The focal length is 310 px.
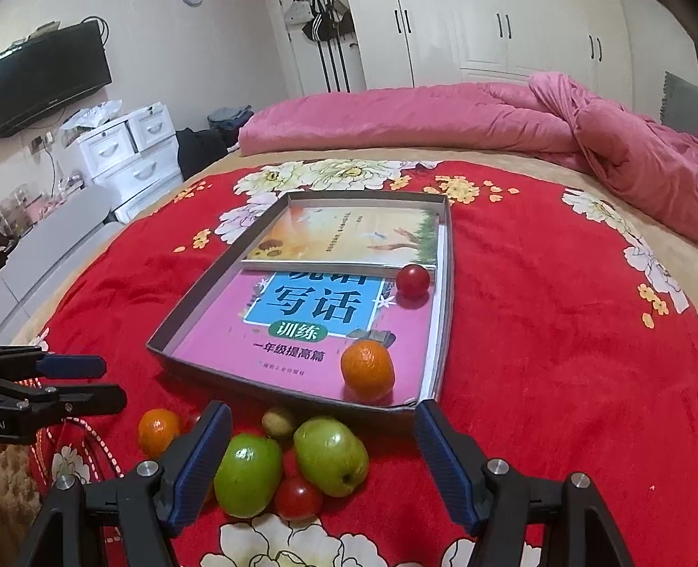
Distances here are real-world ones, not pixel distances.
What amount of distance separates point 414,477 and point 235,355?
0.166m

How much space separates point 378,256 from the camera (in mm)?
301

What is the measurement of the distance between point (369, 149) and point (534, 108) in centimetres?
60.8

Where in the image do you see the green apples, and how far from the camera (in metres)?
(248,476), 0.136 metres

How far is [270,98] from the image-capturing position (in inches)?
104.57

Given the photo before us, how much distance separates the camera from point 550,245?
0.965 feet

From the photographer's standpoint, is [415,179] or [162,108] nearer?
[415,179]

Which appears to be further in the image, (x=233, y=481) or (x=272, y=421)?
(x=272, y=421)

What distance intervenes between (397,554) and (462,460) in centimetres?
9.7

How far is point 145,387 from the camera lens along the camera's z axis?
0.214 m

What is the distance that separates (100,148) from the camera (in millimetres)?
956

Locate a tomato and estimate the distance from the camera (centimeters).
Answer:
(298, 497), 13.9 centimeters

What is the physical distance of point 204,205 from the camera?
0.506 m

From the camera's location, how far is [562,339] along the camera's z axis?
0.205 meters

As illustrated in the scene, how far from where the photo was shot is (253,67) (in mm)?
2337

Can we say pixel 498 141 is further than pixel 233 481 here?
Yes

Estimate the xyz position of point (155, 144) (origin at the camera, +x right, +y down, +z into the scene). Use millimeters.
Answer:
(-955, -747, 1238)

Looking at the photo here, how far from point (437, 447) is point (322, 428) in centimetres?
8.8

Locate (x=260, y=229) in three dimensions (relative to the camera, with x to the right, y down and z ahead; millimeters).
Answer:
(-109, -70, 375)
